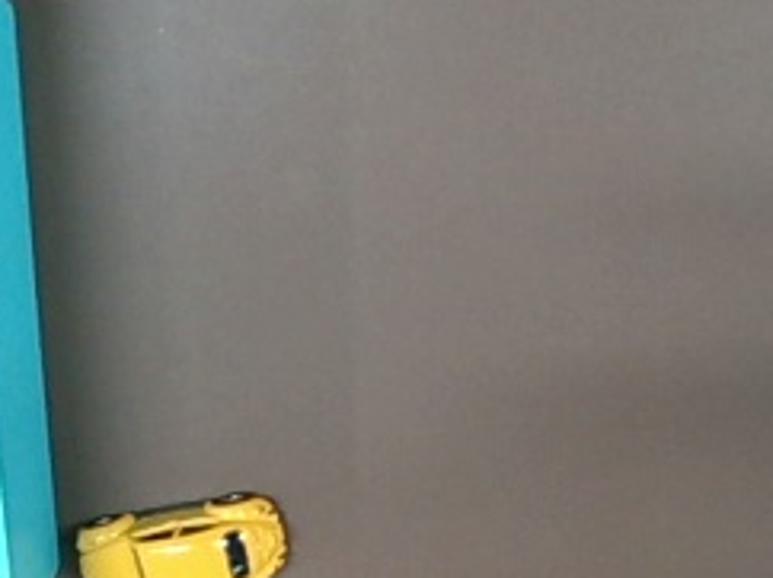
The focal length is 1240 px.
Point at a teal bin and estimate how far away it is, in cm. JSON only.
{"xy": [7, 336], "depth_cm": 56.7}
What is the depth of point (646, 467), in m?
0.64
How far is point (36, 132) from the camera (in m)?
0.61
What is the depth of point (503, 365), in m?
0.63
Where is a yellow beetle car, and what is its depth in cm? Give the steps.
Pixel: (180, 554)
Opposite edges: (78, 572), (285, 537)
Apparent size = sqrt((285 - 78)^2 + (572 - 537)^2) = 210 px
Real size: about 10.8 cm
Depth = focal length * real size / apparent size = 1240 * 10.8 / 210 = 63.8 cm
